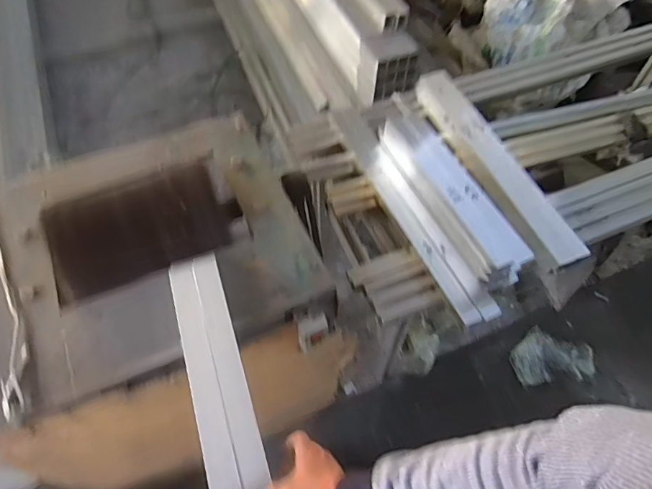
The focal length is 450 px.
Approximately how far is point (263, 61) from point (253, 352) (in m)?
1.406

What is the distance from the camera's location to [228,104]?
2.023 meters

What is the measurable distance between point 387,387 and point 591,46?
1.369 metres

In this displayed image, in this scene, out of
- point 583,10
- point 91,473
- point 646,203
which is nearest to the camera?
point 91,473

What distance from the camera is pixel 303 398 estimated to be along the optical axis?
121.9cm

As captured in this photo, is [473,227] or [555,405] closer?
[473,227]

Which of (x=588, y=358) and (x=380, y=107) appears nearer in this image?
(x=380, y=107)

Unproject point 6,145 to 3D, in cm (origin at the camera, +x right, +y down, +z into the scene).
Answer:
(-110.3, -34.1, 154.6)

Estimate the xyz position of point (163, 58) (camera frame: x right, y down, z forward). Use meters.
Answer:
(-0.797, -0.911, 2.205)

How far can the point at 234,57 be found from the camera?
2117mm

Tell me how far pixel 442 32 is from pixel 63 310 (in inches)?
76.84

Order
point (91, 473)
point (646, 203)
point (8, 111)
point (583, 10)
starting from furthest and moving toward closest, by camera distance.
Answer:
point (583, 10)
point (8, 111)
point (646, 203)
point (91, 473)

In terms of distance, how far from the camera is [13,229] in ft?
2.673

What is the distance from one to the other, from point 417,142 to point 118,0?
6.836 feet

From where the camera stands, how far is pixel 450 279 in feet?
3.112

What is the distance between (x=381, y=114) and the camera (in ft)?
4.313

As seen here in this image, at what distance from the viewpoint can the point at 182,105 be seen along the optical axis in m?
2.109

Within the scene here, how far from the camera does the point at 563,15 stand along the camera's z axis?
5.555ft

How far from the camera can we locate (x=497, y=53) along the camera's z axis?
1.853 meters

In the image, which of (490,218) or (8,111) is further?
(8,111)

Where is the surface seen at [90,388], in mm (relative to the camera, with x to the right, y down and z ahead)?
(-360, 220, 682)

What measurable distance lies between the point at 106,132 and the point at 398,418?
1.769 metres

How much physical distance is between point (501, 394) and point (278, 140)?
4.125ft
